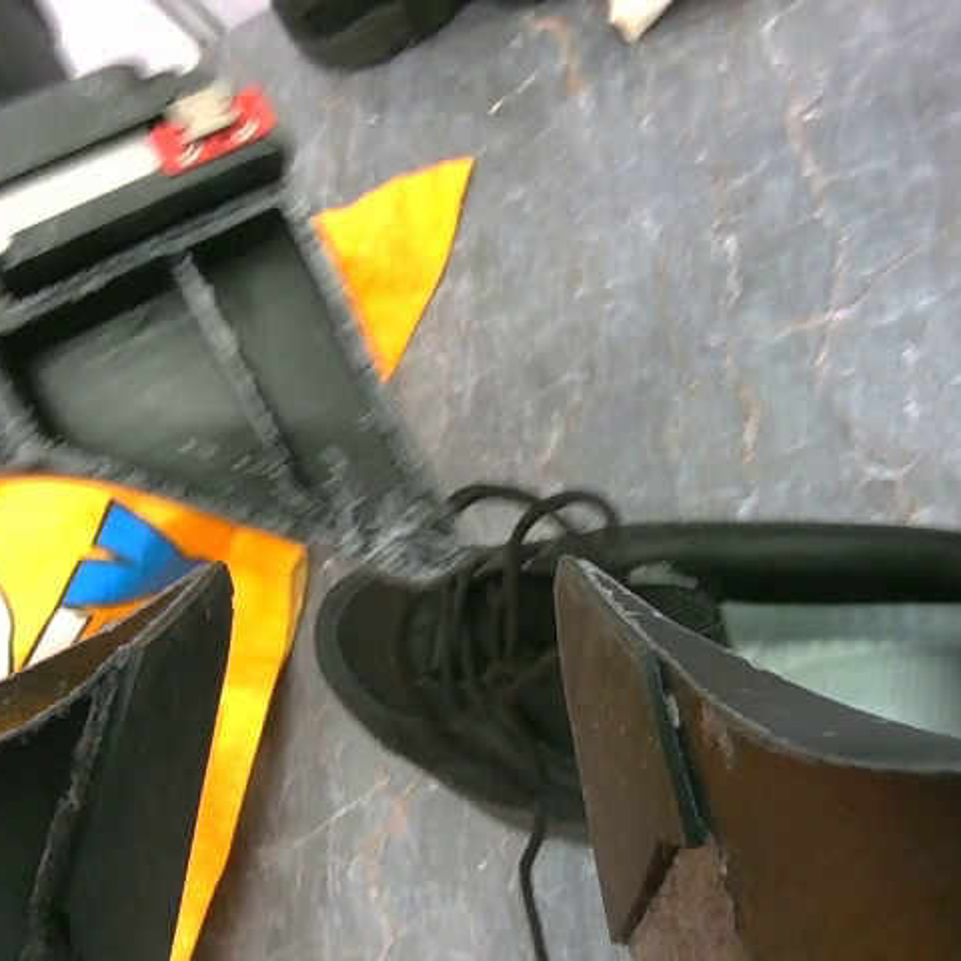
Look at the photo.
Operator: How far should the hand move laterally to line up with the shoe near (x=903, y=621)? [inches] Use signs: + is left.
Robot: -5.4
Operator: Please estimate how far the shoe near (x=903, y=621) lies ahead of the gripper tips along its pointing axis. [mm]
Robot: 24
